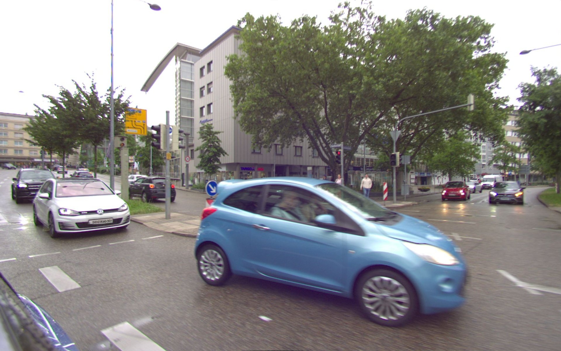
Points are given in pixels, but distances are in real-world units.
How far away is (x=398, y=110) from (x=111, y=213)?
31.3m

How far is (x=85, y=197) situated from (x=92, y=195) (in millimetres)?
280

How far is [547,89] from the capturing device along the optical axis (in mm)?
16099

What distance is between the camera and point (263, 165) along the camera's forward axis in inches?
1769

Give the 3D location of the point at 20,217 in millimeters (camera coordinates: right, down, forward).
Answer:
(-9396, 1514, 10692)

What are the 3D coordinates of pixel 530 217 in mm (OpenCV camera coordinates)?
(9630, 1583, 11022)

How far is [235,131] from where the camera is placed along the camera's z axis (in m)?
38.6

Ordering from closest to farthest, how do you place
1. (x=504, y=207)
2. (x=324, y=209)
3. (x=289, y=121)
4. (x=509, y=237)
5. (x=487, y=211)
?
(x=324, y=209) → (x=509, y=237) → (x=487, y=211) → (x=504, y=207) → (x=289, y=121)

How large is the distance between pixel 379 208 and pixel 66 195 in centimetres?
796

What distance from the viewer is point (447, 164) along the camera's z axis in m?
52.7

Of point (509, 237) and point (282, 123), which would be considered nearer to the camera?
point (509, 237)

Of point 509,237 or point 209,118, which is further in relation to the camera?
point 209,118

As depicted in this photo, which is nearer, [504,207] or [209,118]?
[504,207]

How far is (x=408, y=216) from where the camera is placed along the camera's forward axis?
12.1ft

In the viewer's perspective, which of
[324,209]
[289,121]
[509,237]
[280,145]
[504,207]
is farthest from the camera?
[280,145]

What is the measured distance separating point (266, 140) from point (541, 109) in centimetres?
2426

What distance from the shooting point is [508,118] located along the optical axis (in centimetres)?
3090

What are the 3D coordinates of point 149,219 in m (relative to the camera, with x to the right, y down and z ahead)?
(-4.12, 1.42, 9.50)

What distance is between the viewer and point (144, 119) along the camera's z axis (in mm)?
28791

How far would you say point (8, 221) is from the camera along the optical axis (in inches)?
370

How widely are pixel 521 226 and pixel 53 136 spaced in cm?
2856

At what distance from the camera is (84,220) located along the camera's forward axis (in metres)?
7.27

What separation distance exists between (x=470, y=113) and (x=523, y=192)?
5939 mm
